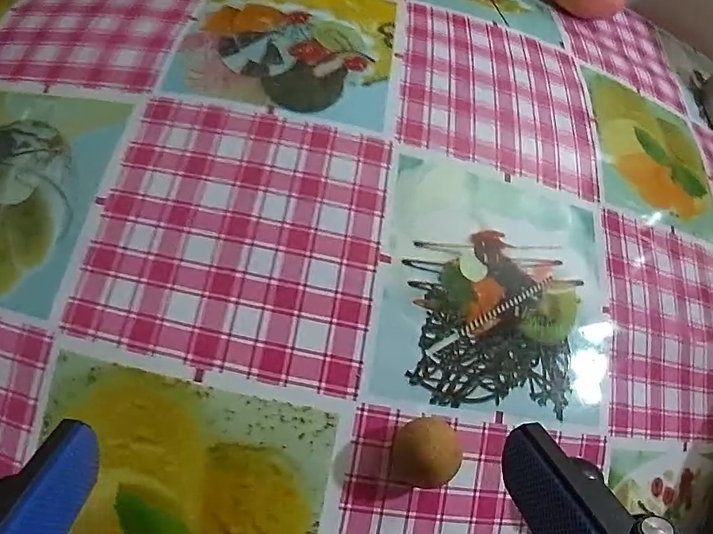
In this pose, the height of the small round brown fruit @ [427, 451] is 2.2cm.
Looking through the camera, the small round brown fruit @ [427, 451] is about 16.0cm away.
